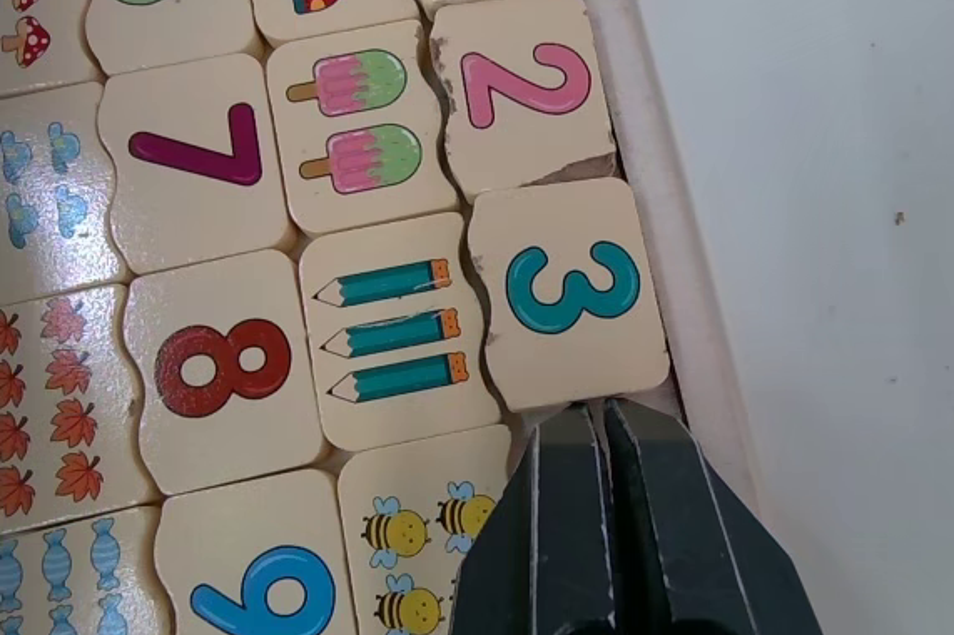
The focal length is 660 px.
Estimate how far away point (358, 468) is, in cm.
10.0
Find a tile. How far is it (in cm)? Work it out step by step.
Pixel: (218, 345)
Opposite edges: (201, 264), (238, 478)
Apparent span = sqrt((238 - 201)^2 + (478 - 264)^2) = 217 px
Real span: about 3.5 cm
Depth = focal length * real span / apparent span = 660 * 3.5 / 217 = 10.6 cm
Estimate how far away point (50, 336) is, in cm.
10.3
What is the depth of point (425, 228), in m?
0.105
